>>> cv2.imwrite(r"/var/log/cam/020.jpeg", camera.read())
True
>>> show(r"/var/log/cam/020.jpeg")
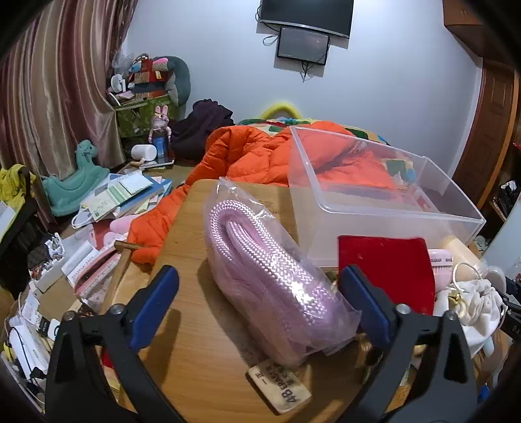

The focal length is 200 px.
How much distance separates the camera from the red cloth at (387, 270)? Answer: approx. 108 millimetres
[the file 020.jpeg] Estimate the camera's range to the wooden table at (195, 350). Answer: approx. 108 millimetres
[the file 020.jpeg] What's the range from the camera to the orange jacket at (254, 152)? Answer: approx. 379 millimetres
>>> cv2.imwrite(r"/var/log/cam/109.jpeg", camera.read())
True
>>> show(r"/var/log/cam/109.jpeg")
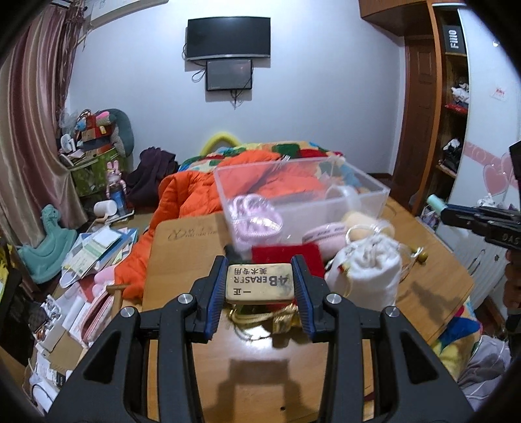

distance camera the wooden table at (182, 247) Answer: approx. 280 millimetres
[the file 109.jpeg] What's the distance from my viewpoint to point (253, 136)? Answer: approx. 1817 millimetres
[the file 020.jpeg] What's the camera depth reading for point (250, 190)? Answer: approx. 247 millimetres
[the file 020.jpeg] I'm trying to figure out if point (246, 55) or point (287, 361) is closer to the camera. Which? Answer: point (287, 361)
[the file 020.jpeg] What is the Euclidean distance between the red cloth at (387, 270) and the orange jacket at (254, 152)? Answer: approx. 324 millimetres
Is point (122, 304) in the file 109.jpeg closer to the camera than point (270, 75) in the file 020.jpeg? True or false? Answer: true
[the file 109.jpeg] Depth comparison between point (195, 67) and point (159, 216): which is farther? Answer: point (195, 67)
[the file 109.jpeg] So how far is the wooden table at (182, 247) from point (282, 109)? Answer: approx. 1790 millimetres
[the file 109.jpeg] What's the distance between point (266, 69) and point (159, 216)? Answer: approx. 1665 millimetres
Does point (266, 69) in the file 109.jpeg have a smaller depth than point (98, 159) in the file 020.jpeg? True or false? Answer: false
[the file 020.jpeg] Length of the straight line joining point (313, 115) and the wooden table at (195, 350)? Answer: approx. 1832 millimetres
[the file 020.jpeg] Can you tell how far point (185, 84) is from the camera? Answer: approx. 1382 millimetres
